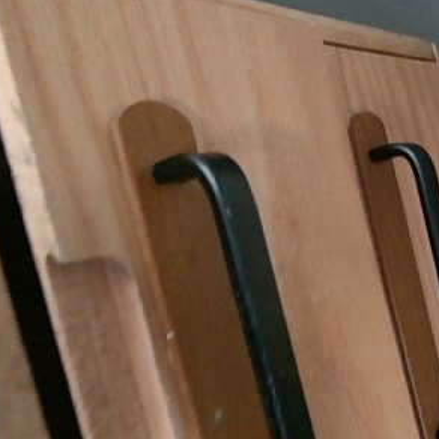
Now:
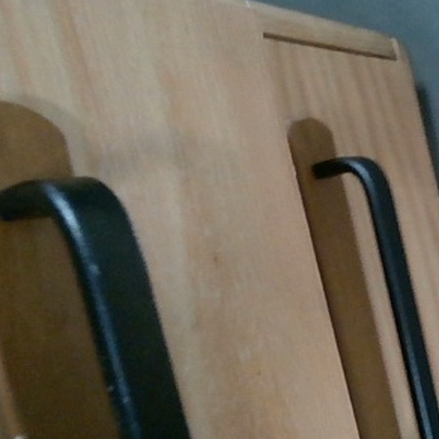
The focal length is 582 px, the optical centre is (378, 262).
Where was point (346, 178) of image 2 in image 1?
[396, 161]
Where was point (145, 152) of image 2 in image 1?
[243, 139]
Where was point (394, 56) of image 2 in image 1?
[434, 58]
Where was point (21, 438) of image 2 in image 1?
[172, 334]
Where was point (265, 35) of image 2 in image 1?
[328, 44]
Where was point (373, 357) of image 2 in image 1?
[418, 313]
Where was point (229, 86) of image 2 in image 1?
[302, 88]
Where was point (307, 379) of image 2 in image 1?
[365, 324]
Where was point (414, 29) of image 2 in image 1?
out of view
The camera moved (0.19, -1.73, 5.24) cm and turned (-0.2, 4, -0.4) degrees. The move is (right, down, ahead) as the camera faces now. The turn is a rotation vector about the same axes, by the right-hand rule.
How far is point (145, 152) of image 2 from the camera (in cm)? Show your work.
Same point in image 1: (243, 139)
Lens distortion: small
With the camera's turn undone = (243, 139) rotated by (0.2, -4, 0.4) degrees = (200, 133)
Shift in x = 200 − 145 = 55 px
Pixels from centre = 200 − 378 = -178 px
Depth = (focal length × move right − pixels from centre × move ahead) ÷ shift = (582 × 0.19 − (-178) × 5.24) ÷ 55 = (110.58 − (-932.72)) ÷ 55 = 1043.3 ÷ 55 = 19.0 cm
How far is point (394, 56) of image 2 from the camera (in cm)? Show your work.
Same point in image 1: (434, 58)
Lens distortion: small
With the camera's turn undone = (434, 58) rotated by (0.2, -4, 0.4) degrees = (395, 57)
Shift in x = 395 − 394 = 1 px, too small to triangulate
Estimated depth ≈ 35.5 cm
